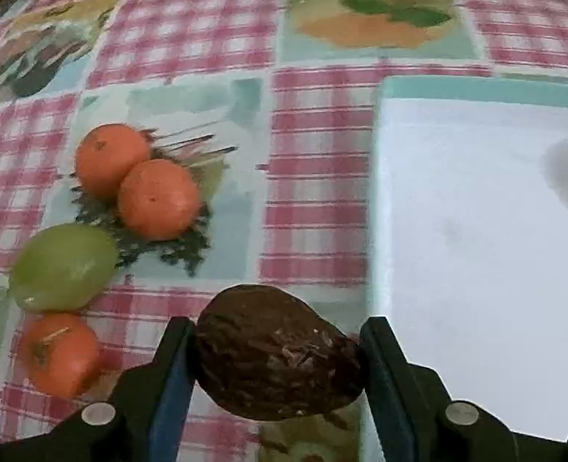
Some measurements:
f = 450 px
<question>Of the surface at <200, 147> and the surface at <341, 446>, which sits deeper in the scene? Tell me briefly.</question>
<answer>That's the surface at <200, 147>.</answer>
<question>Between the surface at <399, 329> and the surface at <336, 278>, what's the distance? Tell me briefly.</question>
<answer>Around 34 mm, point to point.</answer>
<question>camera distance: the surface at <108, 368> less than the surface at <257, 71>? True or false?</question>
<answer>True.</answer>
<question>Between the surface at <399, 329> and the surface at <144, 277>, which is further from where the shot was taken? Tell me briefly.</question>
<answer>I think the surface at <144, 277>.</answer>
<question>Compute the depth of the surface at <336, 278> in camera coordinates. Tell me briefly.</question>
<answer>185 mm from the camera.</answer>
